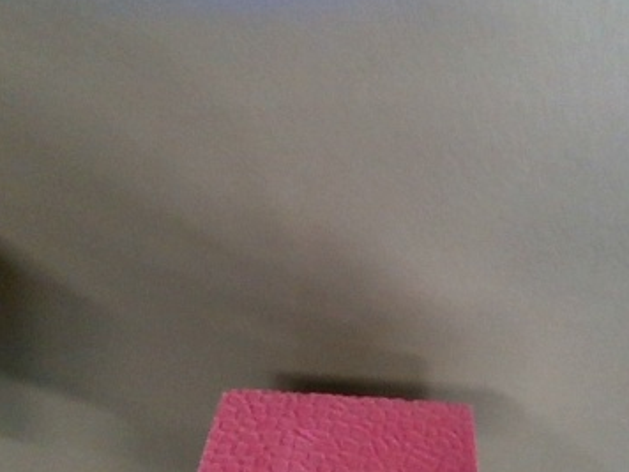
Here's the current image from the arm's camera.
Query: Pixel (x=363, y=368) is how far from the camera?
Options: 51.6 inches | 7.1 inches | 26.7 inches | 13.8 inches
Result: 7.1 inches
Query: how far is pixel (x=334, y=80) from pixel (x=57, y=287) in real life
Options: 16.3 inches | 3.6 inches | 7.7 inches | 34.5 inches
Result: 3.6 inches
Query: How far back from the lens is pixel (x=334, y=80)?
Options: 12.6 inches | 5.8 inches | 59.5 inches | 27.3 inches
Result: 5.8 inches
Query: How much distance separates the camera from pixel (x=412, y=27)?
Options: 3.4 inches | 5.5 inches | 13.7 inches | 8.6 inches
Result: 5.5 inches
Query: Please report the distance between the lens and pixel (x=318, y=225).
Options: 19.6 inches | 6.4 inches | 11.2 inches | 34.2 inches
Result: 6.4 inches
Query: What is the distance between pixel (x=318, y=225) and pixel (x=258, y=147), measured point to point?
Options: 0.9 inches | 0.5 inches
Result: 0.9 inches
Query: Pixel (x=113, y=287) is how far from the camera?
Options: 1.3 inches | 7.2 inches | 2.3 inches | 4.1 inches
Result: 7.2 inches
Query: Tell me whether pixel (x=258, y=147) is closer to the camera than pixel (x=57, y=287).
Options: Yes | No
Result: Yes
